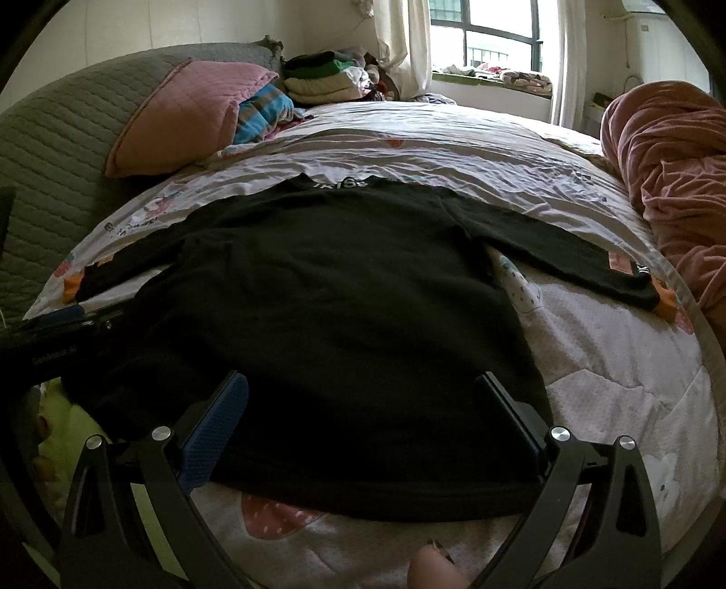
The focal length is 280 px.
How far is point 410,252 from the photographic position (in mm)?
305

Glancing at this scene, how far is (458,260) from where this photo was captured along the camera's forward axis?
29.0 cm

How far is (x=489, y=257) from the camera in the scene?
0.281 metres

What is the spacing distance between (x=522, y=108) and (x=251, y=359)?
3.114 m

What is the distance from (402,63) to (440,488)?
110.46 inches

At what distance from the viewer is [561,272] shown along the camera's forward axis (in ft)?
0.832

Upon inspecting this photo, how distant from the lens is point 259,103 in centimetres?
73.2

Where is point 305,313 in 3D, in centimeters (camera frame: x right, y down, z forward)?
(-4.8, 1.3, 24.1)

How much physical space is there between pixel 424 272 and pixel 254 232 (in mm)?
243

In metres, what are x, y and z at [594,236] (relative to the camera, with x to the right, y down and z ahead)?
(0.363, -0.095, 0.311)

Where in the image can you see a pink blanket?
(671,172)

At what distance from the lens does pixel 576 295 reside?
9.25 inches

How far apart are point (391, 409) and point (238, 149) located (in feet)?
2.482

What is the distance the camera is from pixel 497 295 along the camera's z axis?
0.238m

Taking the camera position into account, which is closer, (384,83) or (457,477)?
(457,477)

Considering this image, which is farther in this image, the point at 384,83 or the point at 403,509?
the point at 384,83

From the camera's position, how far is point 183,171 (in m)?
0.640

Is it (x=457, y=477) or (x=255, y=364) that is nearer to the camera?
(x=457, y=477)
